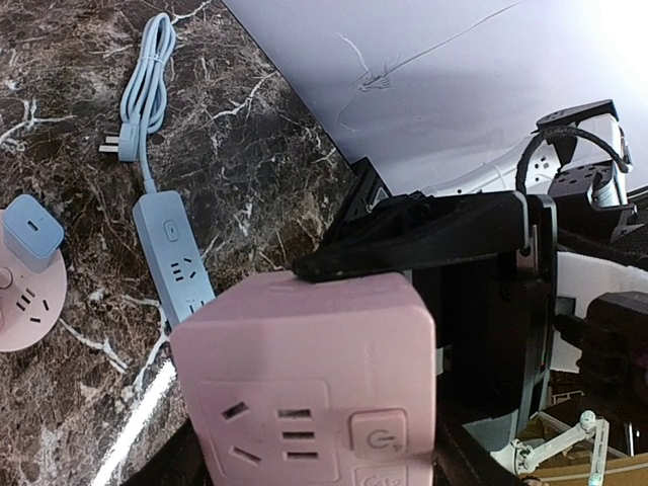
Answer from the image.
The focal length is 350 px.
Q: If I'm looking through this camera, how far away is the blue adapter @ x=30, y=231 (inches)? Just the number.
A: 6.4
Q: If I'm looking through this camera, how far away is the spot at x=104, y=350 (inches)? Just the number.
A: 9.4
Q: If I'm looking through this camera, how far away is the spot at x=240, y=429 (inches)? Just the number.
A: 2.9
